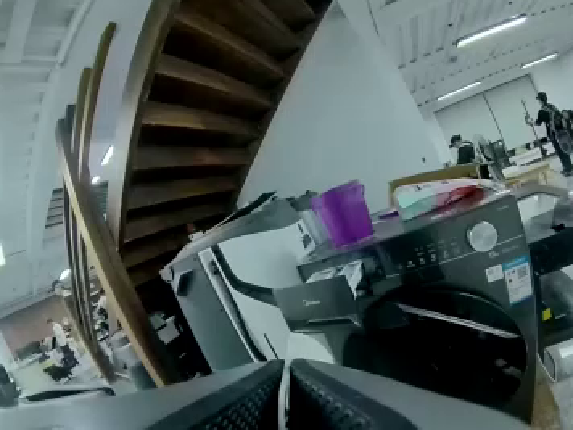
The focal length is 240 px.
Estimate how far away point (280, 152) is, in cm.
209.1
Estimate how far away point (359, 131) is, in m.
1.858
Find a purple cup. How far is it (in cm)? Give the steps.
Pixel: (342, 213)
Edges: (320, 223), (368, 207)
Size in the image = √((368 - 320)² + (223 - 207)²) = 51 px
Actual size ≈ 14.8 cm
Depth = focal length × actual size / size in the image = 240 × 14.8 / 51 = 69.6 cm
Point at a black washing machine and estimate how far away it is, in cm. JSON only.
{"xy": [459, 303], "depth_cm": 48.5}
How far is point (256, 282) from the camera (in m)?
0.960
